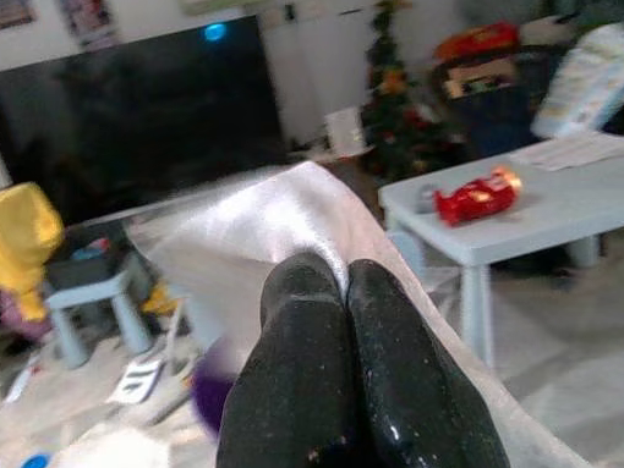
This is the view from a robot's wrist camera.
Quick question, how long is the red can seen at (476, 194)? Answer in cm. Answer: Roughly 18.5 centimeters
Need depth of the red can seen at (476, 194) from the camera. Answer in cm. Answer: Roughly 105.2 centimeters
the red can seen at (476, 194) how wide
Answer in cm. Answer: Roughly 8.2 centimeters
